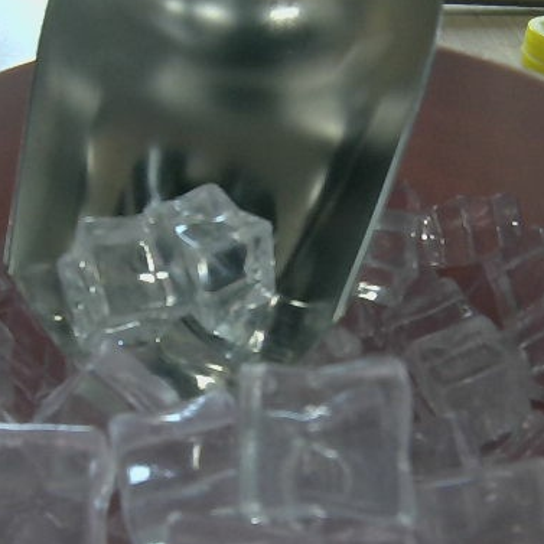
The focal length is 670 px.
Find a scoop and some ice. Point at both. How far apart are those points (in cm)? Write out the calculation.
Scoop: pixel (266, 80), depth ≈ 18.8 cm
Ice: pixel (35, 524), depth ≈ 11.2 cm
Offset in the image plane ≈ 10.8 cm
Depth offset = 18.8 − 11.2 = 7.6 cm
Total distance = √(offset in the image plane² + depth offset²) = √(10.8² + 7.6²) = 13.2 cm
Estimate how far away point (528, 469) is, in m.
0.12
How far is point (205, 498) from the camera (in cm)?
11.4
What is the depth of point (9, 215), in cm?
19.8
